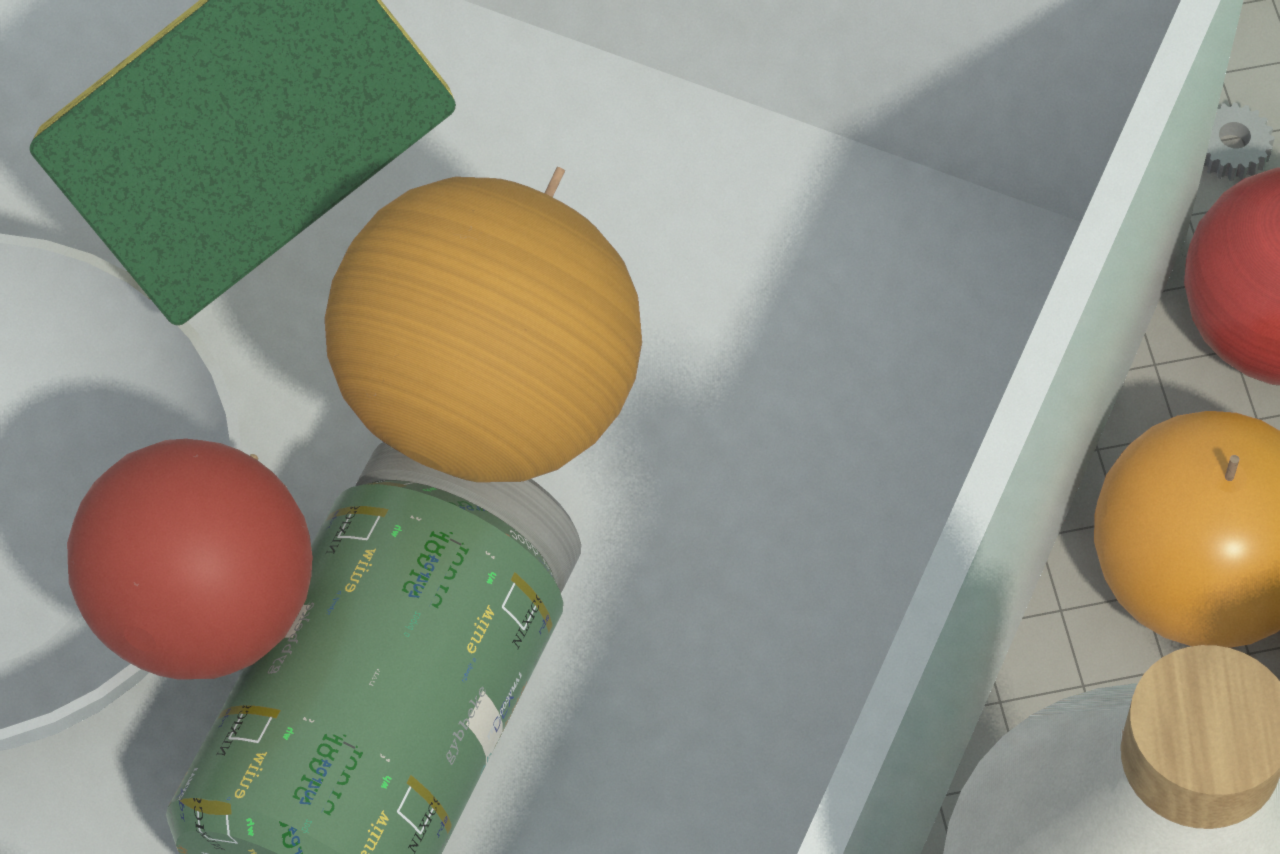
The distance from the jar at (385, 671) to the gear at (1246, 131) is 0.336 m.
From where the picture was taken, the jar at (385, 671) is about 0.913 m away.
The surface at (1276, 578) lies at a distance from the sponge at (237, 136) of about 0.304 m.
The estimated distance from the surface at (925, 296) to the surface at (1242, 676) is 0.410 m.
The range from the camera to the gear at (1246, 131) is 1.078 m.
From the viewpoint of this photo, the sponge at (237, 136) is 0.955 m away.
